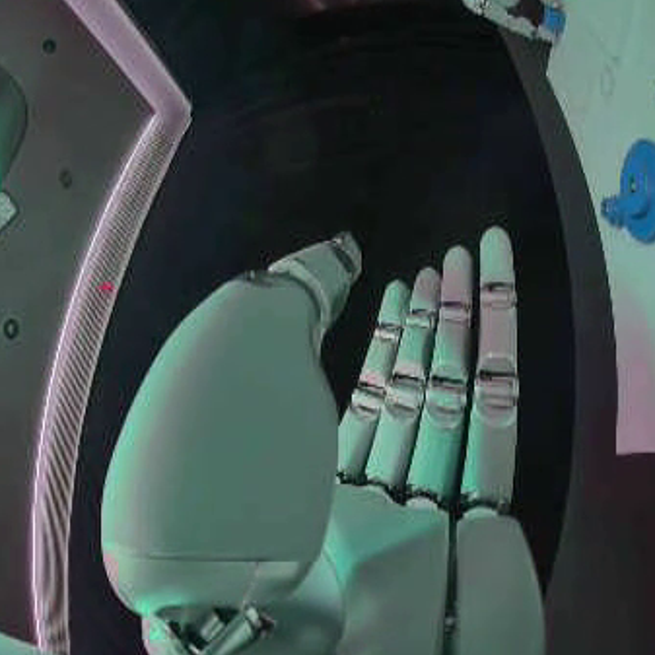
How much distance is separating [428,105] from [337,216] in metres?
0.463

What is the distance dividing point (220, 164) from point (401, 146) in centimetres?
79.5

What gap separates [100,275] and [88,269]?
69 millimetres

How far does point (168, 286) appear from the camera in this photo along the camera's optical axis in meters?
0.937

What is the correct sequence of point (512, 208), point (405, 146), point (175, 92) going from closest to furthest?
point (512, 208), point (405, 146), point (175, 92)

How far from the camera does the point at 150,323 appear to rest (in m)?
0.919

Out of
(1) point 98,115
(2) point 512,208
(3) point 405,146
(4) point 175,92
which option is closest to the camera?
(2) point 512,208

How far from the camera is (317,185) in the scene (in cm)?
79.3

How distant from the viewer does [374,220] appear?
2.258ft

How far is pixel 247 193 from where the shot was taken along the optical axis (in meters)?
0.906

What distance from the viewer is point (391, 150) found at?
2.398 feet

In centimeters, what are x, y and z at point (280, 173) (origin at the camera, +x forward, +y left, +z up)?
(87.0, 16.2, 44.1)

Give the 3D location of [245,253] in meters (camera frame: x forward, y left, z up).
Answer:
(0.822, 0.266, 0.195)

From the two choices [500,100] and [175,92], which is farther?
[175,92]

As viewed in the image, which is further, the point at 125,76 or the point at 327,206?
the point at 125,76

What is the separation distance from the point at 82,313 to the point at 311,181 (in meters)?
1.210

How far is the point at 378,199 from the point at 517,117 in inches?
21.06

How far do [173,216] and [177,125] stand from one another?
0.753m

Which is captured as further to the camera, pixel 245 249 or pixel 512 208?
pixel 245 249

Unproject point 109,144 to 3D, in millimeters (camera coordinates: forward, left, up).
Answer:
(1036, 1226, 847)

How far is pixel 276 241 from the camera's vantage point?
787 millimetres

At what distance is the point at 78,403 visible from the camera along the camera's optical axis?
90.2 centimetres

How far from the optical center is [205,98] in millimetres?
1414
